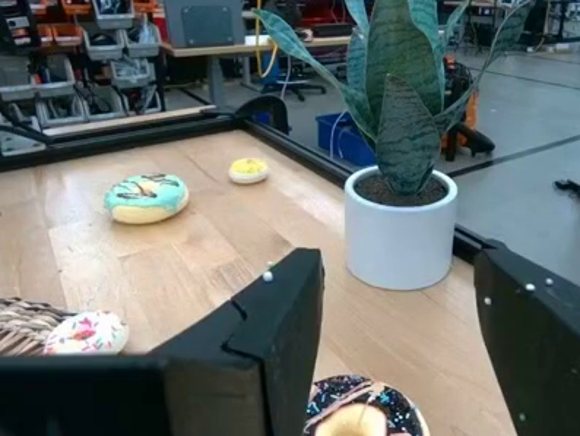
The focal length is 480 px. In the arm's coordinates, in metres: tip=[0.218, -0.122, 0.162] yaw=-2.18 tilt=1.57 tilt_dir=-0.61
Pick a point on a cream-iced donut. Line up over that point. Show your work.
Cream-iced donut: at (92, 334)
Spot straight below the gripper: below the picture
Offset right in the picture ≈ -0.178 m
Offset up in the picture ≈ 0.152 m
Picture right, in the arm's axes = (cos(yaw), sin(yaw)) = (cos(-2.18), sin(-2.18)) = (-0.572, -0.820)
Picture up, in the arm's axes = (-sin(yaw), cos(yaw)) = (0.820, -0.572)
Move = offset right * picture right + offset up * picture up = -0.178 * (-0.572, -0.820) + 0.152 * (0.820, -0.572) = (0.226, 0.059) m
New position = tip + move = (0.218, -0.122) + (0.226, 0.059) = (0.444, -0.063) m
Distance to move = sqrt(0.226^2 + 0.059^2) = 0.234 m
Lined up before the move (within 0.02 m)? 0.234 >= 0.02, so no
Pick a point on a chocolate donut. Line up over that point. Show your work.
Chocolate donut: at (358, 408)
Spot straight below the gripper: below the picture
Offset right in the picture ≈ -0.009 m
Offset up in the picture ≈ 0.091 m
Picture right, in the arm's axes = (cos(yaw), sin(yaw)) = (cos(-2.18), sin(-2.18)) = (-0.572, -0.820)
Picture up, in the arm's axes = (-sin(yaw), cos(yaw)) = (0.820, -0.572)
Move = offset right * picture right + offset up * picture up = -0.009 * (-0.572, -0.820) + 0.091 * (0.820, -0.572) = (0.080, -0.045) m
New position = tip + move = (0.218, -0.122) + (0.080, -0.045) = (0.298, -0.167) m
Distance to move = sqrt(0.080^2 + (-0.045)^2) = 0.092 m
Lined up before the move (within 0.02 m)? 0.092 >= 0.02, so no
